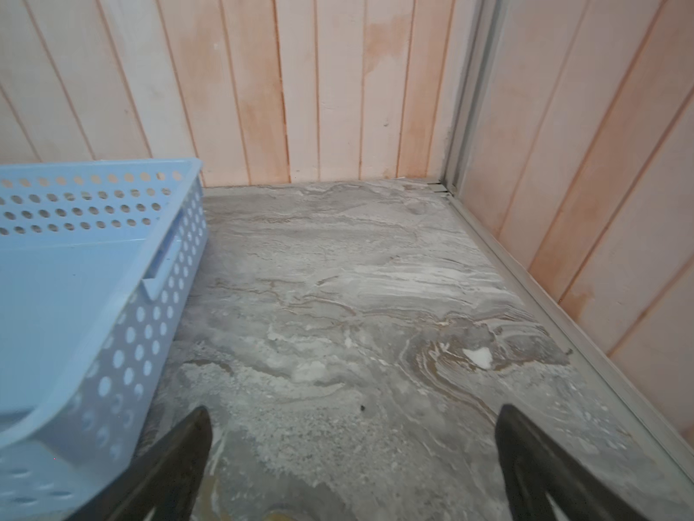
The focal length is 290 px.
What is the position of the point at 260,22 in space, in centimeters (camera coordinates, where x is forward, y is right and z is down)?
(37.7, -11.1, -28.6)

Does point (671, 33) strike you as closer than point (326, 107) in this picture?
Yes

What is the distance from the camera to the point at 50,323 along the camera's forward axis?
0.251 m

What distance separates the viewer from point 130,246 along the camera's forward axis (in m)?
0.325

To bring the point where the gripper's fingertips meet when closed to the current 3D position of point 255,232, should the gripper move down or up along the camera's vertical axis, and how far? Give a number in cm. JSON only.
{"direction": "up", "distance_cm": 8.2}

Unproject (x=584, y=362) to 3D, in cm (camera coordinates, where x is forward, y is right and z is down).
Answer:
(24.5, 20.5, 8.2)

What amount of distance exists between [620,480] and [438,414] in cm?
10.5

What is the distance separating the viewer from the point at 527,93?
0.354 m

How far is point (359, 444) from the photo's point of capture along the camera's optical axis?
18.1cm

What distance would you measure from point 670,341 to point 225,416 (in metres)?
0.344

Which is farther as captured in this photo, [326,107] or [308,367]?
[326,107]

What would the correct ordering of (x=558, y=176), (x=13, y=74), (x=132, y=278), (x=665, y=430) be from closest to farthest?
(x=132, y=278) → (x=665, y=430) → (x=558, y=176) → (x=13, y=74)

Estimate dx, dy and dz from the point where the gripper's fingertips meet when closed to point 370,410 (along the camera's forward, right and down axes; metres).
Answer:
(0.101, 0.012, 0.044)

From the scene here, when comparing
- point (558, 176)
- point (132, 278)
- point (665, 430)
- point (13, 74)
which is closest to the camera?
point (132, 278)

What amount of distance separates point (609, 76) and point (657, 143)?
78 millimetres

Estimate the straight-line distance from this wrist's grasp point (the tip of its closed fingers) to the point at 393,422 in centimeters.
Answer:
11.0

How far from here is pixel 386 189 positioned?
1.508 feet

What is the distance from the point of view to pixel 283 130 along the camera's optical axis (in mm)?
448

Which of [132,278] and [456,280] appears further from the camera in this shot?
[456,280]

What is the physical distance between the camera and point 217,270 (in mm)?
302

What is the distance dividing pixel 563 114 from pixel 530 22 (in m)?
0.126

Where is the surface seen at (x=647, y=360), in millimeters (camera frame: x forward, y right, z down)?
(245, 261, 80)

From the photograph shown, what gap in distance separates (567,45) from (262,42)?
36.1cm

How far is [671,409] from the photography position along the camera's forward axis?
228 millimetres

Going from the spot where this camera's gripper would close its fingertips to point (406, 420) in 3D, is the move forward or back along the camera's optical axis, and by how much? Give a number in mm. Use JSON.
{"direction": "forward", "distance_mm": 96}

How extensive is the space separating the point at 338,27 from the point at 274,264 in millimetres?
311

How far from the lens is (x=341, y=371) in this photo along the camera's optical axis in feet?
0.715
